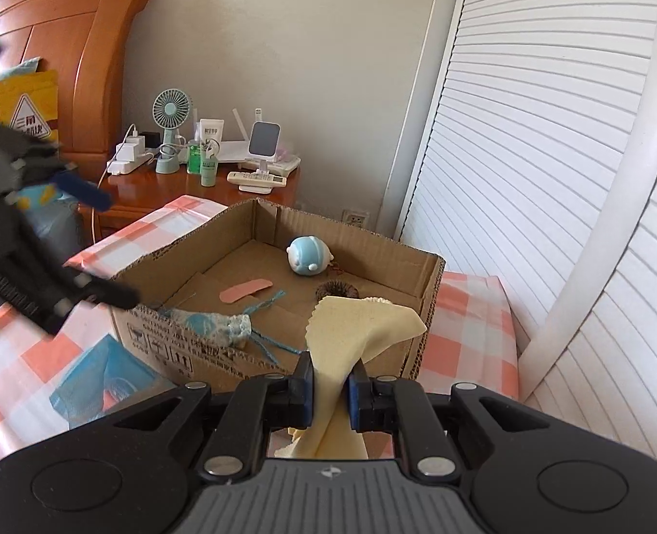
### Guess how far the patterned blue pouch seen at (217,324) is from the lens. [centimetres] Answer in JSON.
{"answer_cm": 30.4}

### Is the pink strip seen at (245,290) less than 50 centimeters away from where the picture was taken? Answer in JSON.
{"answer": true}

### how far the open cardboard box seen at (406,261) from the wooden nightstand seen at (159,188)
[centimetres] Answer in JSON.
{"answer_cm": 59.9}

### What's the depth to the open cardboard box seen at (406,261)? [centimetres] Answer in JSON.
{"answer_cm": 42.6}

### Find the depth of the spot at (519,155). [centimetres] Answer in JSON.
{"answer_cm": 50.5}

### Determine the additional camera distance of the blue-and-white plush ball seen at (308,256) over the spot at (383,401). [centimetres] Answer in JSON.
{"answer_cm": 31.8}

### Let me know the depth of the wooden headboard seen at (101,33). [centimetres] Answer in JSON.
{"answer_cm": 64.4}

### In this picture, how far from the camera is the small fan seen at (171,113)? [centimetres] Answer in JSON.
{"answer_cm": 76.8}

